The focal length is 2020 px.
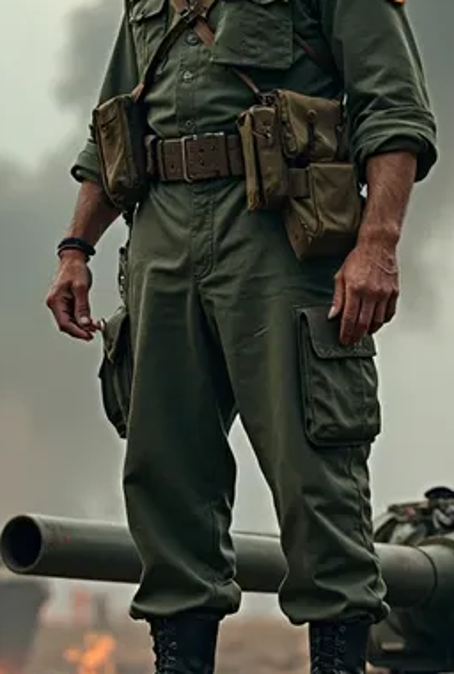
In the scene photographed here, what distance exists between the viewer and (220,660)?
36828 mm

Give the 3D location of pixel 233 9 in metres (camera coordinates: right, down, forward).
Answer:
(0.02, -0.95, 5.86)

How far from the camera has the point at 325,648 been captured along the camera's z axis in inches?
225

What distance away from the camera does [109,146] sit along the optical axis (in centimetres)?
616

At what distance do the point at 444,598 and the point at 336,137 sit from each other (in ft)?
14.4

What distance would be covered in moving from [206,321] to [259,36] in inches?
33.3

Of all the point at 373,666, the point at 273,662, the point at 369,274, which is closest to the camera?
the point at 369,274

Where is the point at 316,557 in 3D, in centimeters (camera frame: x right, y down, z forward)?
(25, 62, 565)

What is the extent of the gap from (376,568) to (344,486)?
0.85 ft

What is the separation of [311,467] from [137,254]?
2.96 feet

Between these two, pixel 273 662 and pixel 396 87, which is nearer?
pixel 396 87

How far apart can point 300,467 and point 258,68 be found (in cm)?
116

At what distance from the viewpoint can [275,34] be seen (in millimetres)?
5834

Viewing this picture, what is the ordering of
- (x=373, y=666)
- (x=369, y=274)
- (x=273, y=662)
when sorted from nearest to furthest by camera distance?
(x=369, y=274) < (x=373, y=666) < (x=273, y=662)

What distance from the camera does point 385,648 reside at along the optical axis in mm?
10260

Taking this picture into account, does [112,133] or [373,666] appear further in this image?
[373,666]

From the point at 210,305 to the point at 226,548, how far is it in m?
0.75

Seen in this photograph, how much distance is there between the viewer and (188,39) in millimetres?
5992

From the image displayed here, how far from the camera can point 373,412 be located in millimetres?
5753

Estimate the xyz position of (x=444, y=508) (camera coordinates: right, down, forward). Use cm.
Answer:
(113, 89, 1049)

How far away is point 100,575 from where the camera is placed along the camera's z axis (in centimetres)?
724

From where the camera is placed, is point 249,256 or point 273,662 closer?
point 249,256

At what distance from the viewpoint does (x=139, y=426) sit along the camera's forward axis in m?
5.98
